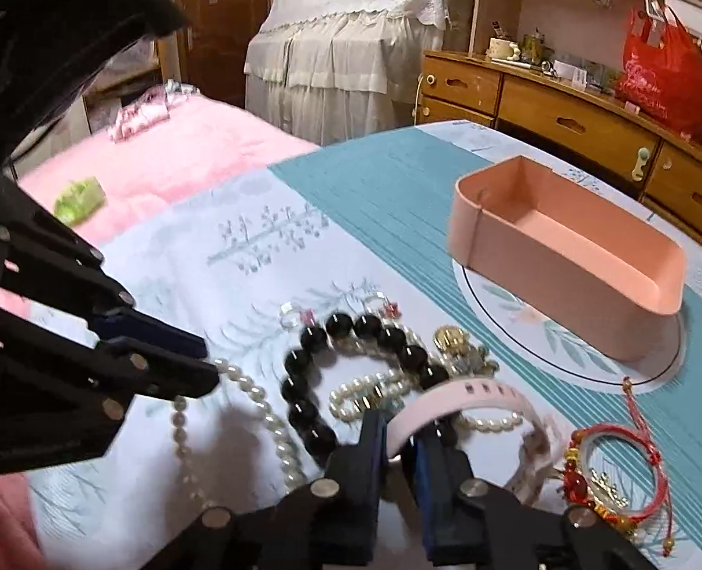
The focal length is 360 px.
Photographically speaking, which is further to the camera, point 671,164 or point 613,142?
point 613,142

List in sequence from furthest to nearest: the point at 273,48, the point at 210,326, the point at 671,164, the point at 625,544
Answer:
the point at 273,48, the point at 671,164, the point at 210,326, the point at 625,544

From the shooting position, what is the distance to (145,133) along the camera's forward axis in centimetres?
111.6

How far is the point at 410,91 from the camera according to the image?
1.24 metres

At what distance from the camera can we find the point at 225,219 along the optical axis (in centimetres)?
31.1

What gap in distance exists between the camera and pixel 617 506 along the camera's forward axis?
10.9 cm

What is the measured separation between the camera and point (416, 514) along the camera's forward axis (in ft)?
0.41

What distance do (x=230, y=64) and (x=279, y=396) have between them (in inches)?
137.90

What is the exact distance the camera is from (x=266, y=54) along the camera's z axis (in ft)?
5.93

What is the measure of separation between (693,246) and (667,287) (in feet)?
0.63

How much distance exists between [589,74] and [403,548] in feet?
5.22

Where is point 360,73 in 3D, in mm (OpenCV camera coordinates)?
(10, -841, 1230)

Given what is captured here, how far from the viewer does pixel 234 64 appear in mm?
2734

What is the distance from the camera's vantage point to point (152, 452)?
0.15 meters

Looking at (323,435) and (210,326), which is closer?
(323,435)

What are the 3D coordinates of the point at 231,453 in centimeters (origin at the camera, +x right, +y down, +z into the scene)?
(-6.0, 7.9, 15.1)

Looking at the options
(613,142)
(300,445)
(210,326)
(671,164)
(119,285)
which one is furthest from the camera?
(613,142)

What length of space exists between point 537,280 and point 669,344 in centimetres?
12.6

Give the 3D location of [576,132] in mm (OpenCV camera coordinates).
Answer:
(583, -435, 749)

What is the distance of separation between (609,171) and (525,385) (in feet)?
2.85

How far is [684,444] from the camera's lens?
0.12 m

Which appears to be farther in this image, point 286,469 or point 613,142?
point 613,142

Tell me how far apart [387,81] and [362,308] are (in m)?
1.26
